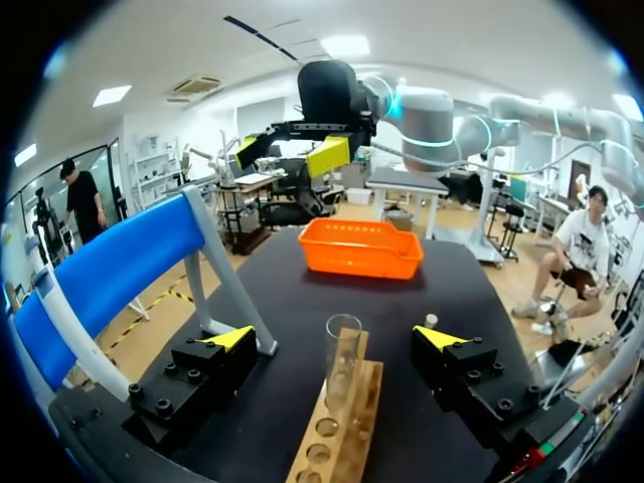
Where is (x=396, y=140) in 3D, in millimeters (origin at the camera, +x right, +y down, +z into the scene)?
(1500, -2580, 4311)

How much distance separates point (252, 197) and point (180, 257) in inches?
125.21

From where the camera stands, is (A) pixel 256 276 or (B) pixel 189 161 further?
(B) pixel 189 161

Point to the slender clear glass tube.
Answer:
(342, 354)

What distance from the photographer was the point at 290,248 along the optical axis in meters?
0.647

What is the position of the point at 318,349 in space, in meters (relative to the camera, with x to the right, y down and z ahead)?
(-0.023, 0.164, 0.330)

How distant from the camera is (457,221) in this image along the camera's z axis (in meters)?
3.125

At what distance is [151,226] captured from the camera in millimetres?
157

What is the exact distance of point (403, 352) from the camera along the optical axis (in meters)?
0.316

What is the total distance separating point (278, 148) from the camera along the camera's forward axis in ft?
16.774

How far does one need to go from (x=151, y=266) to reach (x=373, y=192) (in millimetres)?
4077

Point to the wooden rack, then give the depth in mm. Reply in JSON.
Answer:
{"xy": [337, 434], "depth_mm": 144}

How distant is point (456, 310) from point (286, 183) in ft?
9.739

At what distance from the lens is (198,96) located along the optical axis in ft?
9.957

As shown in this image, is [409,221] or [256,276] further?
[409,221]

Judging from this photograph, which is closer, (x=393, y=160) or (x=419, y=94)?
(x=419, y=94)

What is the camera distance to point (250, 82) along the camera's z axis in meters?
2.895

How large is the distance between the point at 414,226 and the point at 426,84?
3.108 metres

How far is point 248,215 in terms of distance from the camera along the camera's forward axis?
7.951 ft
